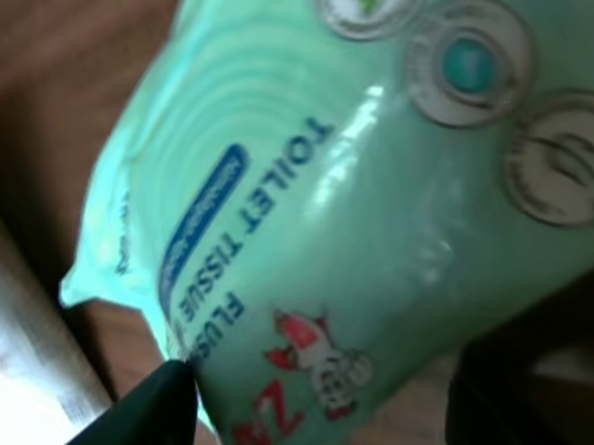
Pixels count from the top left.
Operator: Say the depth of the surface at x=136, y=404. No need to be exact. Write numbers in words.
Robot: eight centimetres
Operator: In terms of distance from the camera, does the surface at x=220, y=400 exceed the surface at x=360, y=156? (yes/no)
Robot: yes
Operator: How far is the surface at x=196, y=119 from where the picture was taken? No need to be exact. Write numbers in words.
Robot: eight centimetres
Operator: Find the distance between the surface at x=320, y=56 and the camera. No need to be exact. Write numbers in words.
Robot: seven centimetres
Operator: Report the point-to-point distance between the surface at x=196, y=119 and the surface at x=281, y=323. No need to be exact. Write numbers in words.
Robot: three centimetres
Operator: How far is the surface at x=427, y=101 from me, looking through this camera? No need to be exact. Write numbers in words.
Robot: six centimetres
